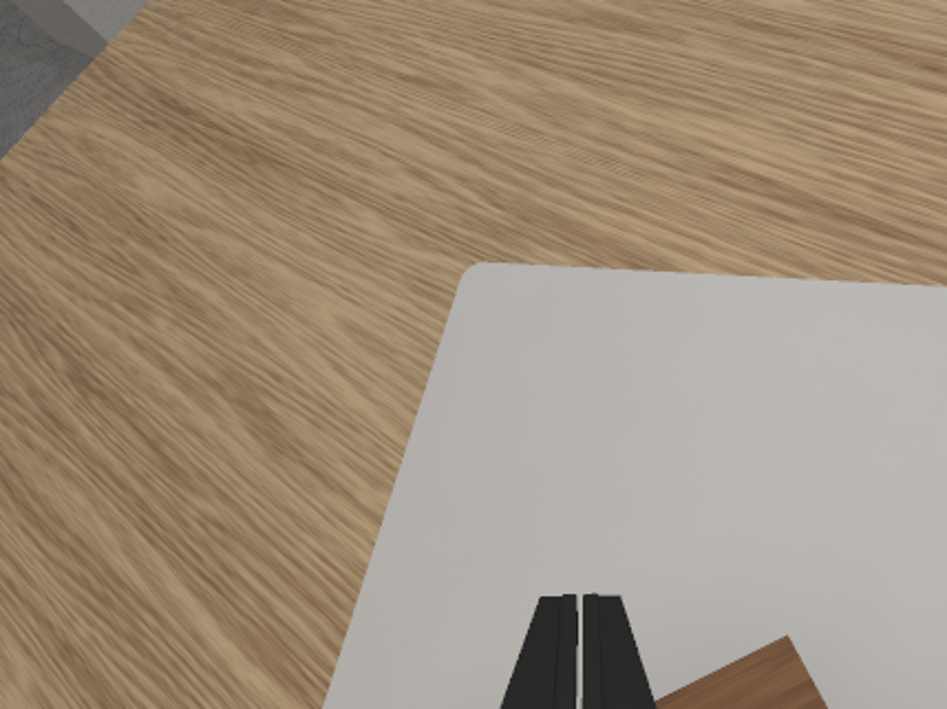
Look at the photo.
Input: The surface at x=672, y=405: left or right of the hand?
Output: right
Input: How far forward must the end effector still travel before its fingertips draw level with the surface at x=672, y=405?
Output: 0.135 metres
